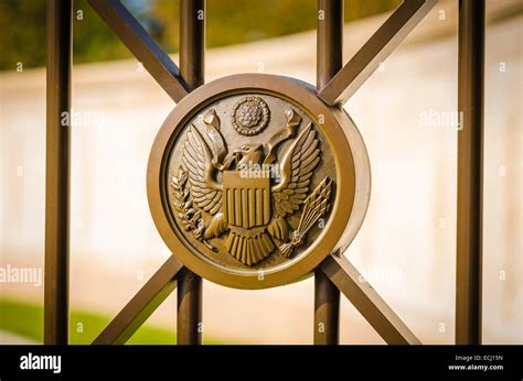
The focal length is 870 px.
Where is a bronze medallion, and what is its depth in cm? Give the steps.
Location: (256, 181)
Edge pixels: (148, 189), (369, 172)
Size in pixels = sqrt((369 - 148)**2 + (189 - 172)**2) = 222 px
Physical size ~ 18.0 cm
Distance from the camera = focal length * physical size / size in pixels = 870 * 18.0 / 222 = 70.5 cm
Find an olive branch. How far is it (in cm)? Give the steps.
Location: (187, 206)
Edge pixels: (178, 170), (199, 240)
Size in pixels = sqrt((199 - 178)**2 + (240 - 170)**2) = 73 px
Physical size ~ 6.1 cm
Distance from the camera = focal length * physical size / size in pixels = 870 * 6.1 / 73 = 72.7 cm
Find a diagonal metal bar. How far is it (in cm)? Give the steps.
Location: (366, 301)
Edge pixels: (327, 258), (407, 343)
Size in pixels = sqrt((407 - 327)**2 + (343 - 258)**2) = 117 px
Physical size ~ 9.3 cm
Distance from the camera = focal length * physical size / size in pixels = 870 * 9.3 / 117 = 69.2 cm
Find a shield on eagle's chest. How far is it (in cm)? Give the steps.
Location: (245, 199)
Edge pixels: (235, 171), (256, 226)
Size in pixels = sqrt((256 - 235)**2 + (226 - 171)**2) = 59 px
Physical size ~ 4.8 cm
Distance from the camera = focal length * physical size / size in pixels = 870 * 4.8 / 59 = 70.8 cm
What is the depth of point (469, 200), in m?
0.678
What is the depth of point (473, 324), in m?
0.686
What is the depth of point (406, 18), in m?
0.675
